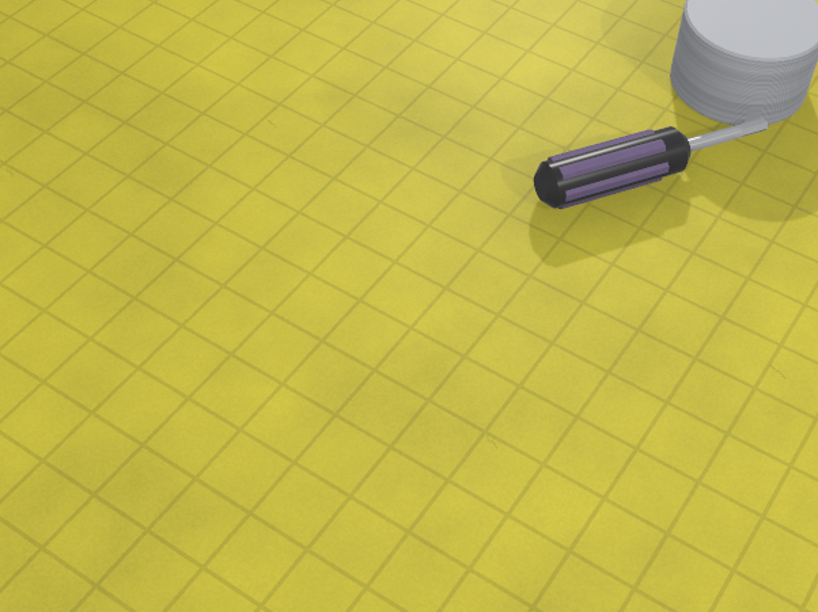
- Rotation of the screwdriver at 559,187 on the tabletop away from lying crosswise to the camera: 21°
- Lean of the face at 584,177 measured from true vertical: 36°
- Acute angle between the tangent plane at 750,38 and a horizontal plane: 0°
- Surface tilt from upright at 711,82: 0°
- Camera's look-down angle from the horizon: 51°
